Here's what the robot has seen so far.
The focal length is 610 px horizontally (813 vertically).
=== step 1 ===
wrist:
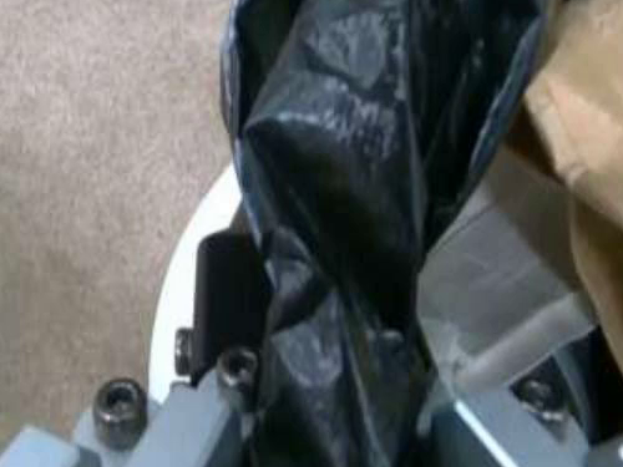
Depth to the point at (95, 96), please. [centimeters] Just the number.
65.1
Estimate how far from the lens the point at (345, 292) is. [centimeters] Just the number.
9.9
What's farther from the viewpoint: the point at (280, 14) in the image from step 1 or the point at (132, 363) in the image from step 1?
point at (132, 363) in the image from step 1
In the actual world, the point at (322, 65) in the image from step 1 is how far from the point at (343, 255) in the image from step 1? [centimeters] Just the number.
2.3
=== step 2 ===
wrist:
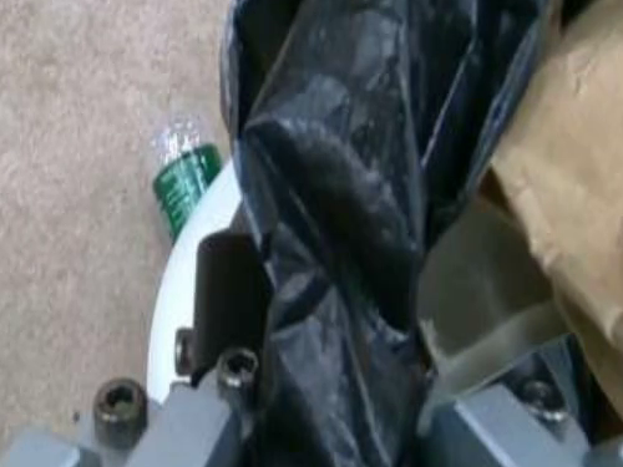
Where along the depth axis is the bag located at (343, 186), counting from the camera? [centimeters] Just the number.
8.8
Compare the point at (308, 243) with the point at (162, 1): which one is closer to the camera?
point at (308, 243)
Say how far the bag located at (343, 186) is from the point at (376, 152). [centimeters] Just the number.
0.6
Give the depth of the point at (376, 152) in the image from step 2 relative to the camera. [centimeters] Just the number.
8.8
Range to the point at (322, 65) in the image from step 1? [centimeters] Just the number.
9.7
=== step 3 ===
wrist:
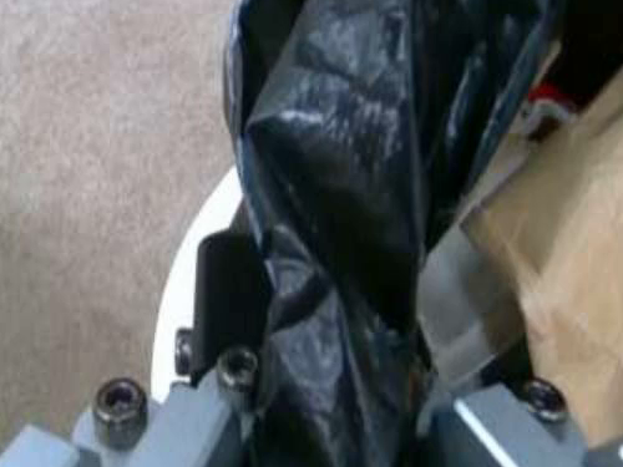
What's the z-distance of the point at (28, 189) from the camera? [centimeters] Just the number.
65.0
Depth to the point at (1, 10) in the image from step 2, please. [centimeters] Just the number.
50.2
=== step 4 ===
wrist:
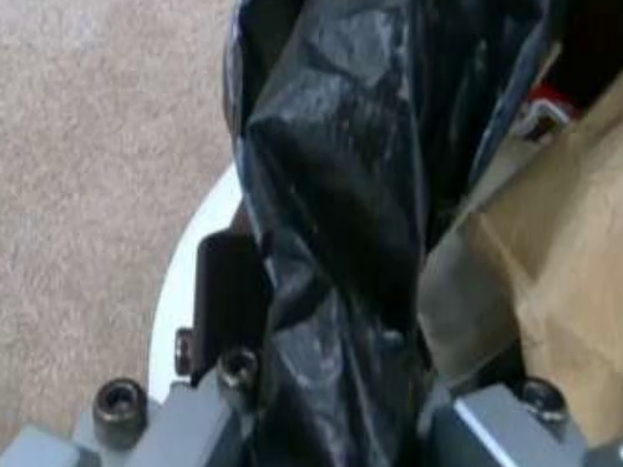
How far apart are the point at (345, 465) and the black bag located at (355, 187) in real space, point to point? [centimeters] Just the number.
3.1
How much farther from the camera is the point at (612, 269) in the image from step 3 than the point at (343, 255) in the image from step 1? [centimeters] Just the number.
3.6
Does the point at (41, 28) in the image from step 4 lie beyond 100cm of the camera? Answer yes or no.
No
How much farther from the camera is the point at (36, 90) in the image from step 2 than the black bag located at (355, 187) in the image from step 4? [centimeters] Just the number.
39.9
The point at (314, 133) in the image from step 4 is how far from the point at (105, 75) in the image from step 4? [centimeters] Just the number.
55.4
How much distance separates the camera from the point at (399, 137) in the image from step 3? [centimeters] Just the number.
9.7
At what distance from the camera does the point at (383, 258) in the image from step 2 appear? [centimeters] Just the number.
8.9
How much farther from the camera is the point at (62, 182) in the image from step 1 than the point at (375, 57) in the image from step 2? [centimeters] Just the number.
49.7
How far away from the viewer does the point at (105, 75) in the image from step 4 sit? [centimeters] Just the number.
59.5
